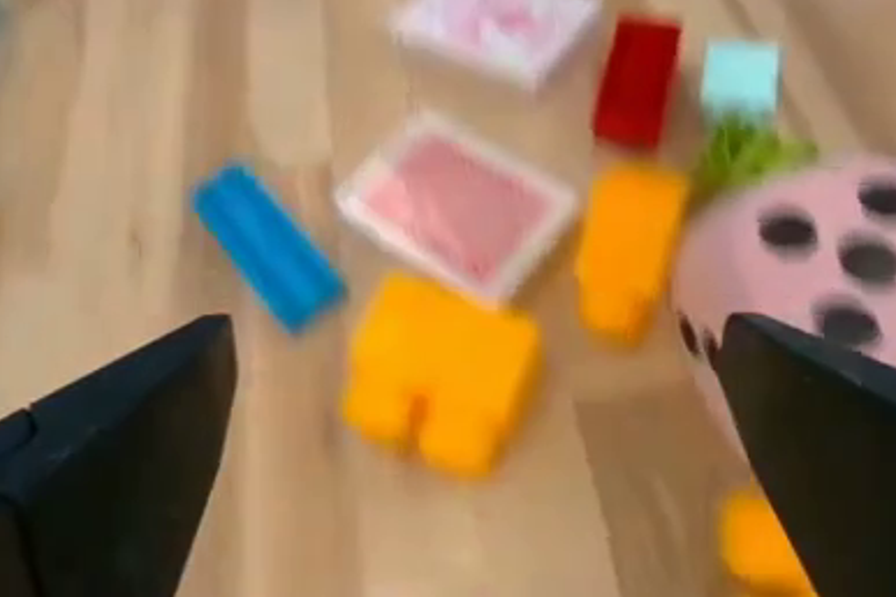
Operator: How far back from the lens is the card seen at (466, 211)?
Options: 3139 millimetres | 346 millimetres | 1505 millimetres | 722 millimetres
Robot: 346 millimetres
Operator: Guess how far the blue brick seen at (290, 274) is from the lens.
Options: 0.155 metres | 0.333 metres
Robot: 0.333 metres
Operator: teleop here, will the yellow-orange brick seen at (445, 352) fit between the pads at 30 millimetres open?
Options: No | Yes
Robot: No
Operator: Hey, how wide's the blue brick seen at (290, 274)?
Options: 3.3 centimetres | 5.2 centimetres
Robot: 3.3 centimetres
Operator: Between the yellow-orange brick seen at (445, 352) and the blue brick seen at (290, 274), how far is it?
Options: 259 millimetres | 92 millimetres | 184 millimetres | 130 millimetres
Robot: 92 millimetres
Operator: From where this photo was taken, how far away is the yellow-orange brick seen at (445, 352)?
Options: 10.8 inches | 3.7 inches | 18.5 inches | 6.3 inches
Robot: 10.8 inches
